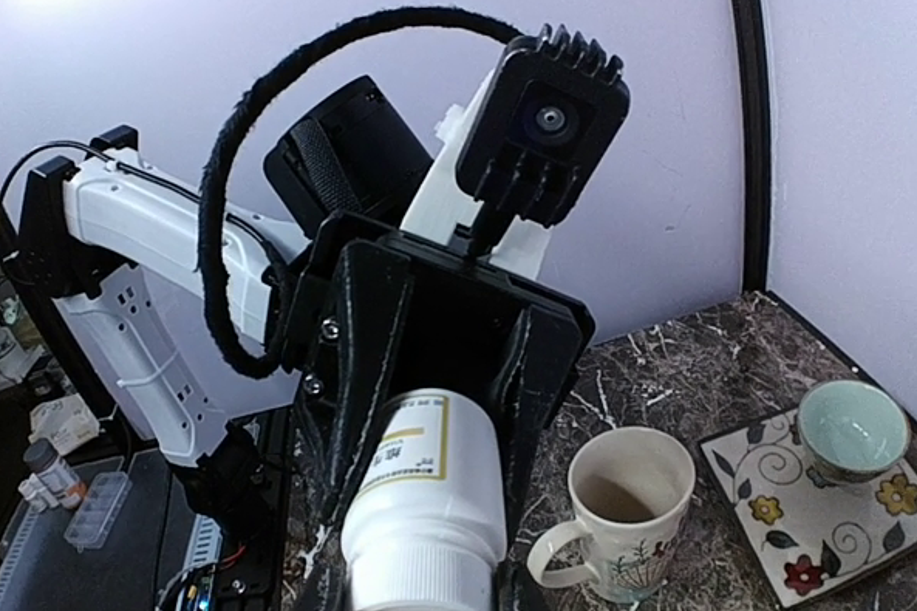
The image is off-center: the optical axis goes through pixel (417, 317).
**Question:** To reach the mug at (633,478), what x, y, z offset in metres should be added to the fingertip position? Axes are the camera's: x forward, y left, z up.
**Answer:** (0.286, -0.169, -0.074)

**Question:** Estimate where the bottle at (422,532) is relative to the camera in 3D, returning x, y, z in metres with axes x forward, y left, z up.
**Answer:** (0.086, -0.001, -0.037)

